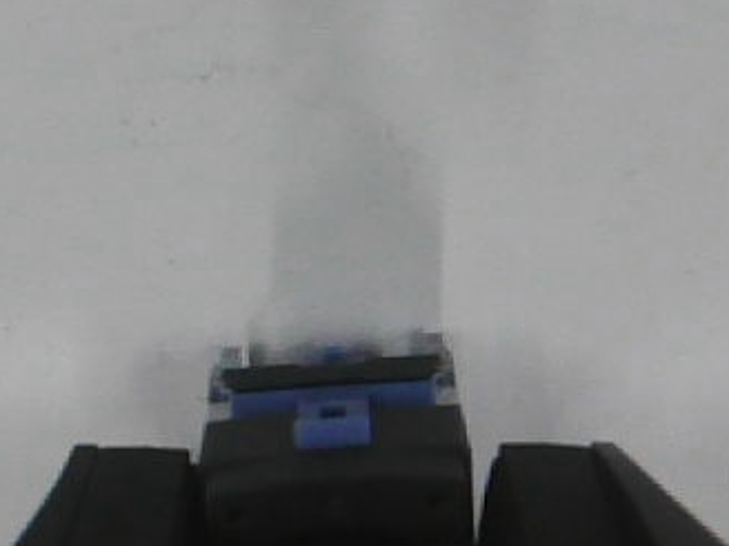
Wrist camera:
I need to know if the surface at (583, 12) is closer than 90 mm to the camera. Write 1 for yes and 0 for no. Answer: 0
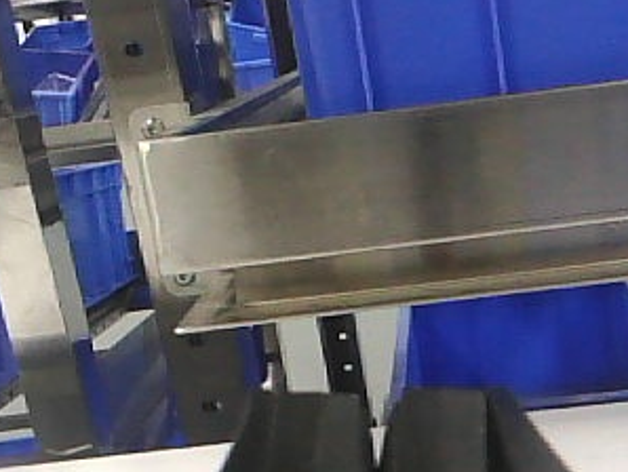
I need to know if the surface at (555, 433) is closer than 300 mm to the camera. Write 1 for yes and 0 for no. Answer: 0
